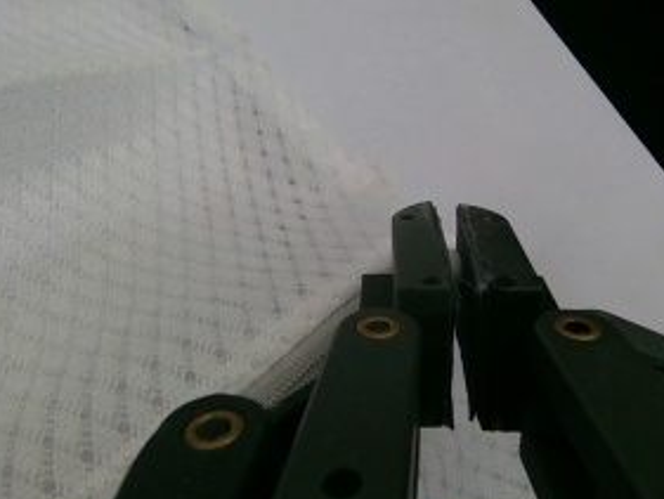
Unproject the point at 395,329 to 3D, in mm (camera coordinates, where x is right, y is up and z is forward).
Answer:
(9, -11, 73)

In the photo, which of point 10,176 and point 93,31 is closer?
point 10,176

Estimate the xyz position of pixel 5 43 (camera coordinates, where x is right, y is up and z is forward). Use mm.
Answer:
(-87, 56, 147)

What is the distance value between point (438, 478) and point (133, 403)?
0.085m

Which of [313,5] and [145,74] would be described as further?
[313,5]

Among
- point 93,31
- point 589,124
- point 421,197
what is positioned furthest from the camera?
point 589,124

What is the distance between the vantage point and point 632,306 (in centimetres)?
23.4

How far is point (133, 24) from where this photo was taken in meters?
0.168

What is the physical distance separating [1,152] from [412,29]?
17.7 cm

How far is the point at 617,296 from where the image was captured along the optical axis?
23.1cm

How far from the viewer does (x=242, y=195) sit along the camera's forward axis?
16.1cm

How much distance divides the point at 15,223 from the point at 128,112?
0.147 ft

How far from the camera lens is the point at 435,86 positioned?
0.753 feet

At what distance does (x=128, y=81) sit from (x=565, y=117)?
8.83 inches

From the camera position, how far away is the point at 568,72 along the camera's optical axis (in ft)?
0.966

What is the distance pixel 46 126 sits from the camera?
14.3cm

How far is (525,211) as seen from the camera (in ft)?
0.733

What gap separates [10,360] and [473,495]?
4.71 inches

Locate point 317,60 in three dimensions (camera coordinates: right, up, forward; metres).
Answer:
(-0.005, 0.074, 0.201)

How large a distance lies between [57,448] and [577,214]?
230 mm

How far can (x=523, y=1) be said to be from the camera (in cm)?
30.4

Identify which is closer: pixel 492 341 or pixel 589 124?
pixel 492 341

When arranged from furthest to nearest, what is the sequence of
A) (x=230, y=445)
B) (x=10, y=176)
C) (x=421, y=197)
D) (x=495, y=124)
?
(x=495, y=124) > (x=421, y=197) > (x=10, y=176) > (x=230, y=445)
